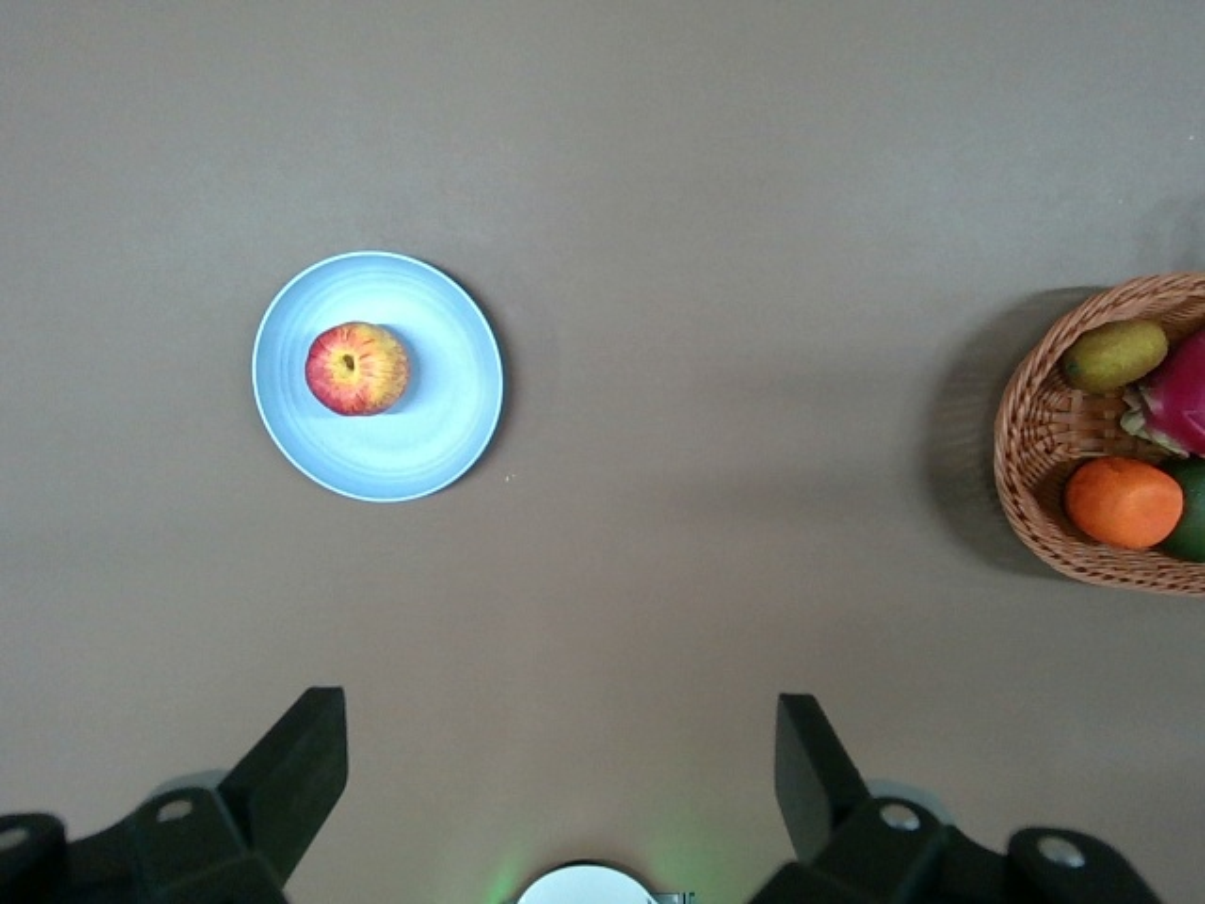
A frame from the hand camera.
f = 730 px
**Distance of the blue plate @ (403, 452) from the lens? A rough figure will do.**
24 in

**Where along the depth axis is the apple @ (358, 366), counting from the camera? A rough figure will do.**
21 in

**3.2 in: is the blue plate @ (403, 452) wider than that? True or false?**
True

**How wide must the gripper open to fit around the apple @ (358, 366)? A rough figure will do.**
3 in

